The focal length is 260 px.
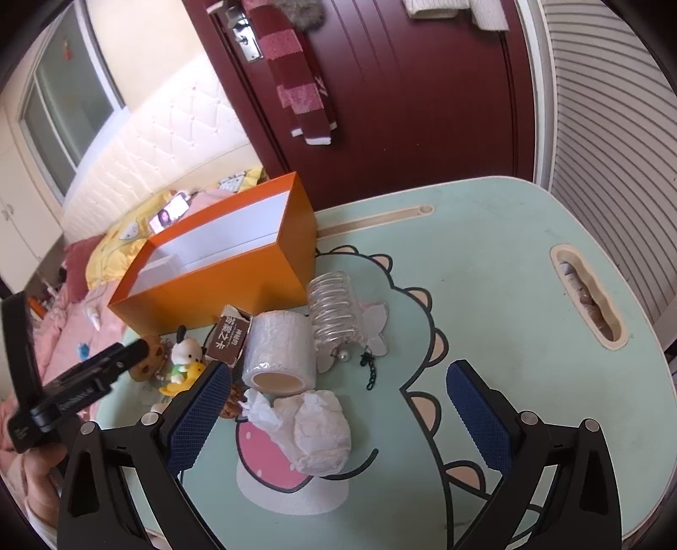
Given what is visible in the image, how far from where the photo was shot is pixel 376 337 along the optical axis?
0.555 feet

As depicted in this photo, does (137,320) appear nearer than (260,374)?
No

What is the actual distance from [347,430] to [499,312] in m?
0.125

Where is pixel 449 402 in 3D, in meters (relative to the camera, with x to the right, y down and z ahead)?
(0.064, 0.066, 0.131)

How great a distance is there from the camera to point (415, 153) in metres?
0.628

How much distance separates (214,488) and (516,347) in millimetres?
223

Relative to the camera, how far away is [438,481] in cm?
10.2

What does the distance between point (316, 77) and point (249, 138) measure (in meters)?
0.279

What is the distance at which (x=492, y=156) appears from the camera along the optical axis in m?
0.570

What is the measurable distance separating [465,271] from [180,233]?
330mm

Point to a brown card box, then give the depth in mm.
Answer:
[231,339], 151 mm

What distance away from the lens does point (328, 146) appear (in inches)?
25.59

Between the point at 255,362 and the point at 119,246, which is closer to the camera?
the point at 255,362

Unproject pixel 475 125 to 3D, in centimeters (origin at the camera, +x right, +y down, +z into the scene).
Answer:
(36.2, -42.7, 52.0)

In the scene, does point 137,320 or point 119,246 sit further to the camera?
point 119,246

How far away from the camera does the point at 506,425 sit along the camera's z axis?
0.059m

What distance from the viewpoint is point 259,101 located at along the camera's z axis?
0.559m

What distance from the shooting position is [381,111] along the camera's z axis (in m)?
0.550

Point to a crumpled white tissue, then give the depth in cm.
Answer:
(313, 427), 12.0 cm
